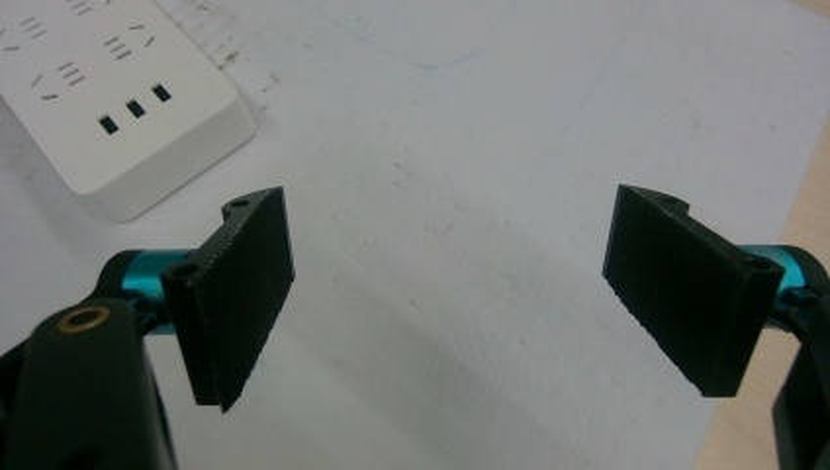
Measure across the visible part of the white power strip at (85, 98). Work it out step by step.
True size ~ 8.4 cm
Opposite edges: (34, 136), (178, 31)
Apparent size = sqrt((178 - 34)**2 + (136 - 31)**2) = 178 px
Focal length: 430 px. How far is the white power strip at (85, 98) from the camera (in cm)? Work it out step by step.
Distance from the camera = focal length * true size / apparent size = 430 * 8.4 / 178 = 20.3 cm
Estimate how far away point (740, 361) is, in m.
0.076
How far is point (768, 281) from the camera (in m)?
0.069
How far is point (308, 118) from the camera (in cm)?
23.8
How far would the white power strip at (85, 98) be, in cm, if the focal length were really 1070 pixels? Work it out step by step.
Distance from the camera = focal length * true size / apparent size = 1070 * 8.4 / 178 = 50.5 cm
